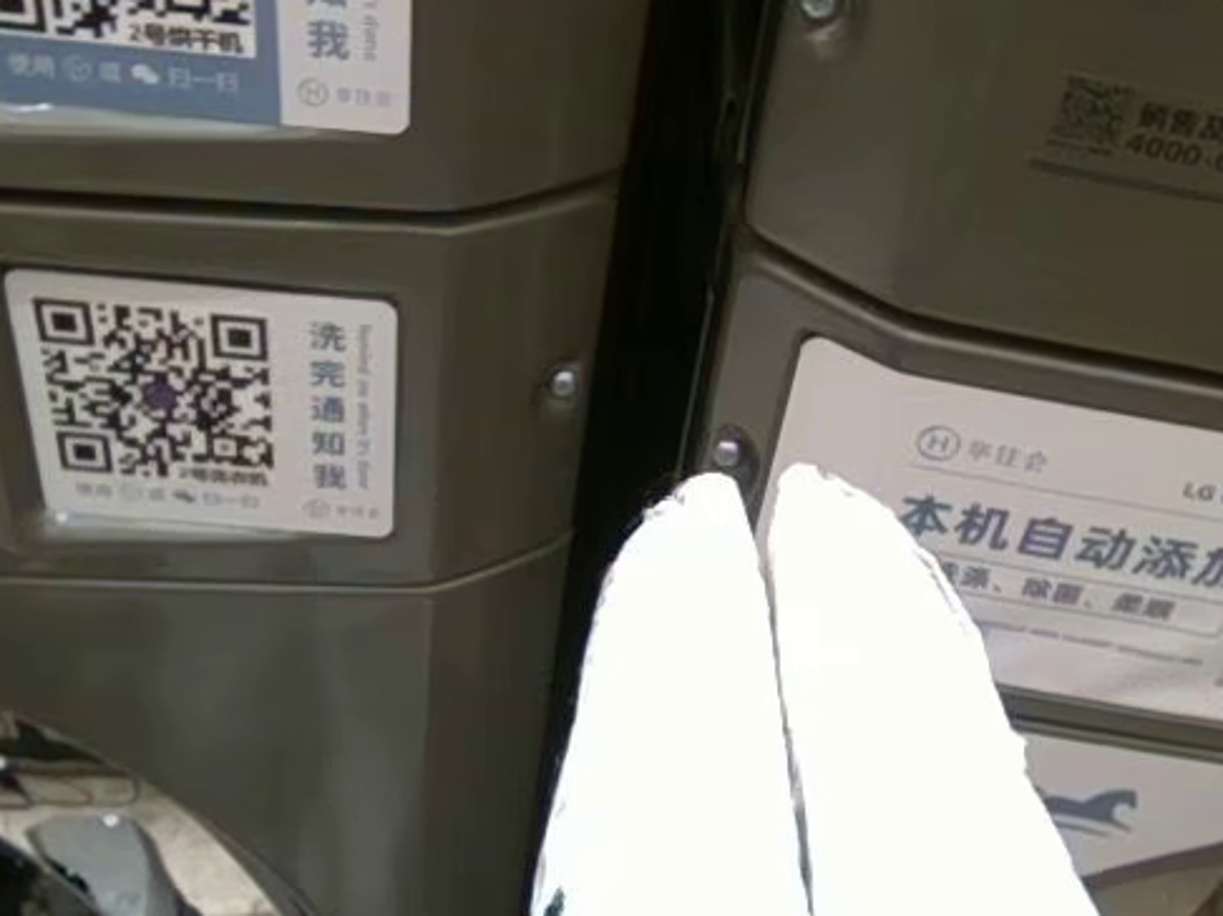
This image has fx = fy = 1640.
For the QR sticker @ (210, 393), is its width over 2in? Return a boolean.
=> true
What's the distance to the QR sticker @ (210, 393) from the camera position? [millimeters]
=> 450mm
